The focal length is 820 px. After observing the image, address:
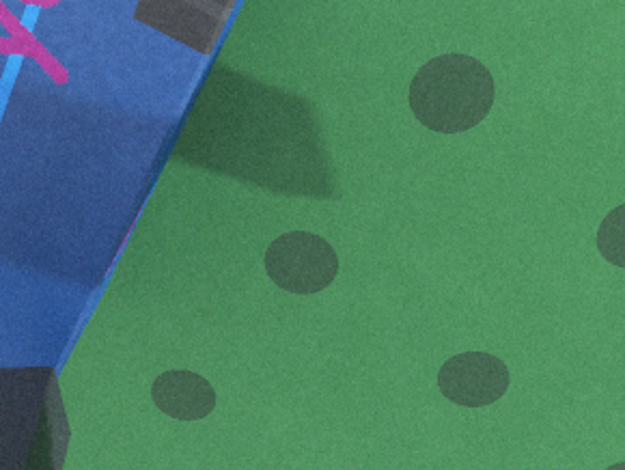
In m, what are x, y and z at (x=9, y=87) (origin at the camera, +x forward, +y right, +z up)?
(0.104, -0.039, 0.019)

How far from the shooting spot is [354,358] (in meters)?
0.161

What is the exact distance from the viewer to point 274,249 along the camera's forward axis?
0.493 ft

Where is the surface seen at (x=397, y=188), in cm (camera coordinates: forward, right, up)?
(14.2, 1.5, 0.8)

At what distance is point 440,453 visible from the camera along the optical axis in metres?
0.171

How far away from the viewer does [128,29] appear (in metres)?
0.099

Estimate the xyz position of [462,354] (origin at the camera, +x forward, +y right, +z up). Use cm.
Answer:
(15.8, 2.8, -2.3)

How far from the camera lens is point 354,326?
0.157 meters

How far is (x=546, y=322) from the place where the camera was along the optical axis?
0.503 ft

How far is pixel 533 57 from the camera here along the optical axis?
12.9cm

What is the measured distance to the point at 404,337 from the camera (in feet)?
0.517

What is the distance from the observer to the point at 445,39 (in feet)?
0.424
